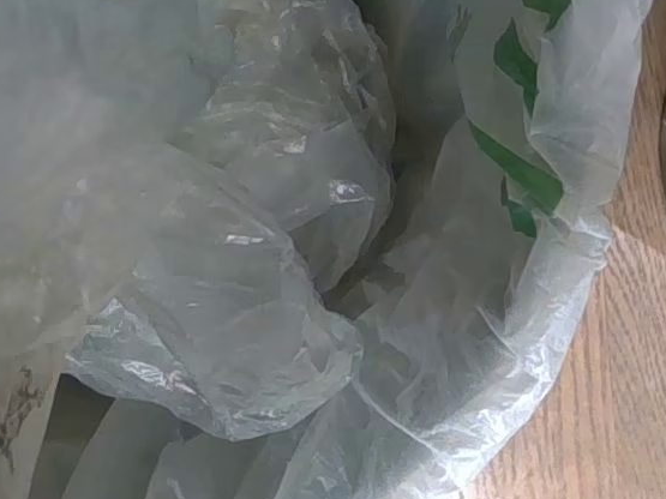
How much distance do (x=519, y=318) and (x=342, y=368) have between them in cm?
3.6

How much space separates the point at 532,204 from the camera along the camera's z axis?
126mm

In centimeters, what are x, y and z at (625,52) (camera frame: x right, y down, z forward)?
(4.5, -3.0, 11.7)

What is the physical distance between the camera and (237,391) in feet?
0.47

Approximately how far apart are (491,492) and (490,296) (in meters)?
0.40

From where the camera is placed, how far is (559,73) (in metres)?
0.12

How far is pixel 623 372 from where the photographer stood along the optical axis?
0.48 m

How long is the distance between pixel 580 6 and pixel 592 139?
0.02 meters

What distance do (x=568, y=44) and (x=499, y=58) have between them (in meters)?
0.02

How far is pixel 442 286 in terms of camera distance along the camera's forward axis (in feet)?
0.47

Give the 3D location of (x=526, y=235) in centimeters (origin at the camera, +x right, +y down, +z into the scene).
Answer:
(3.2, -0.2, 12.8)

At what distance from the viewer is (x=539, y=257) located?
0.12m

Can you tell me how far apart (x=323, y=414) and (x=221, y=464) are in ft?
0.07

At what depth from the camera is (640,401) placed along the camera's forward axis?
48.7 centimetres

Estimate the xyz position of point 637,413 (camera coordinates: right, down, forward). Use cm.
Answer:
(19.3, 10.3, 48.9)

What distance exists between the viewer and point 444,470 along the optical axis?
13.2 cm

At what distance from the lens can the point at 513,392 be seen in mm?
127
